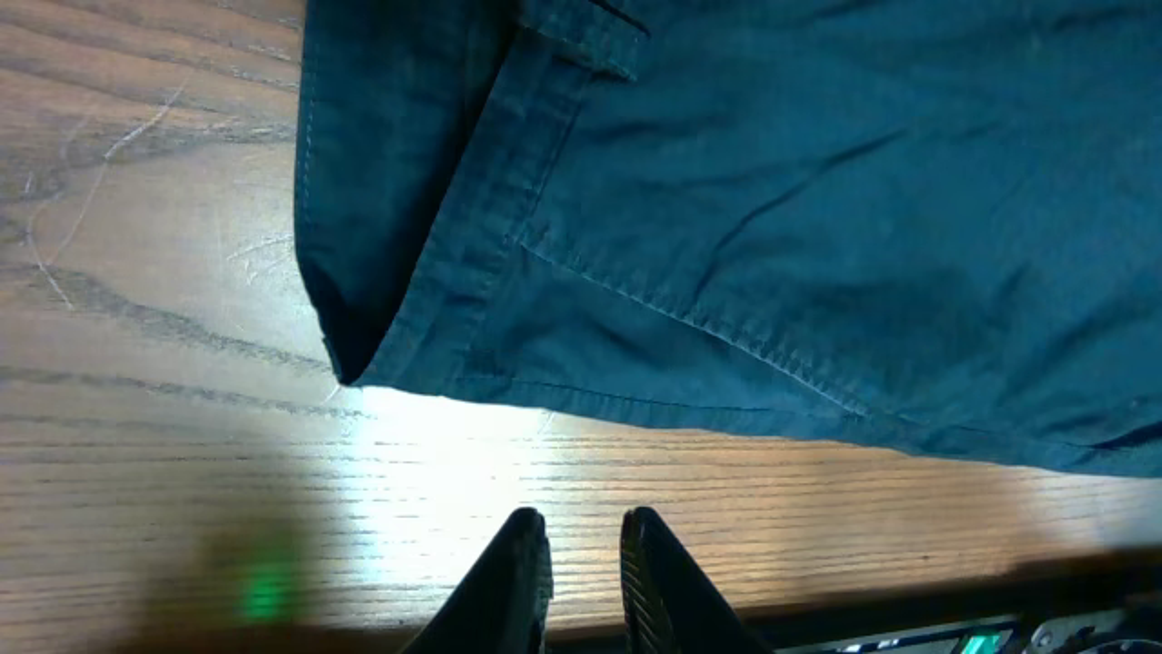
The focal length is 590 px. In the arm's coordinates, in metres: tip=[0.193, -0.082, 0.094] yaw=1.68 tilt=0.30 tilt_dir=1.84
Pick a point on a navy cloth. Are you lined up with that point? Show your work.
Navy cloth: at (739, 217)
Where the gripper would land: (494, 326)
Gap right in the picture: about 0.080 m
Gap up in the picture: about 0.027 m
Picture right, in the arm's axes = (cos(yaw), sin(yaw)) = (cos(1.68), sin(1.68)) = (-0.109, 0.994)
Picture up, in the arm's axes = (-sin(yaw), cos(yaw)) = (-0.994, -0.109)
Move = gap right * picture right + gap up * picture up = 0.080 * (-0.109, 0.994) + 0.027 * (-0.994, -0.109) = (-0.036, 0.077) m
Target = tip + move = (0.193, -0.082) + (-0.036, 0.077) = (0.157, -0.005) m
Length of the move = sqrt((-0.036)^2 + 0.077^2) = 0.085 m
Lined up (within 0.02 m)? 0.085 >= 0.02, so no
